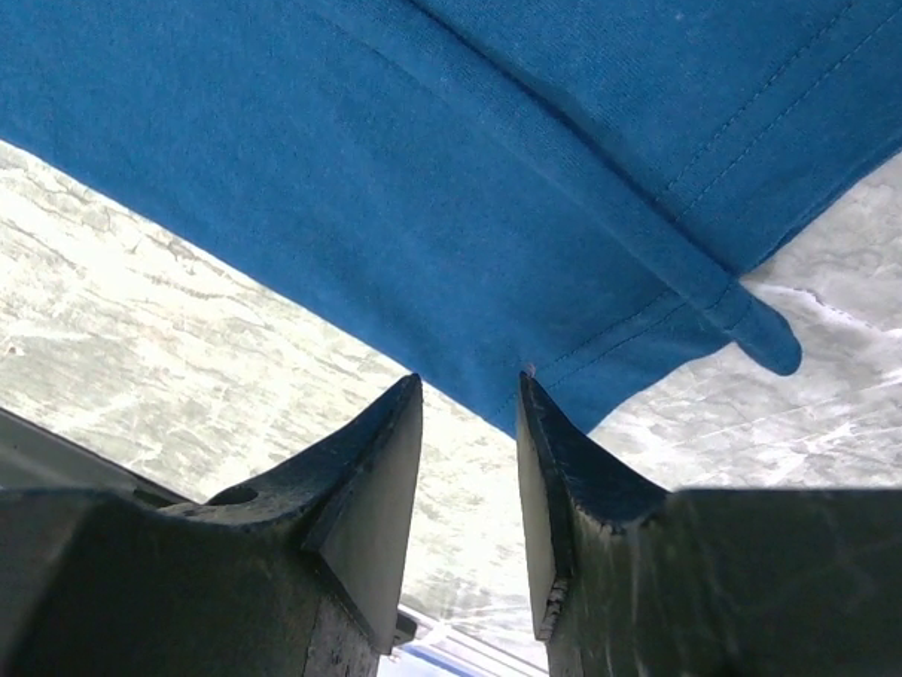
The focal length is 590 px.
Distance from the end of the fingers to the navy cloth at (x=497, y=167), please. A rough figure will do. 6 cm
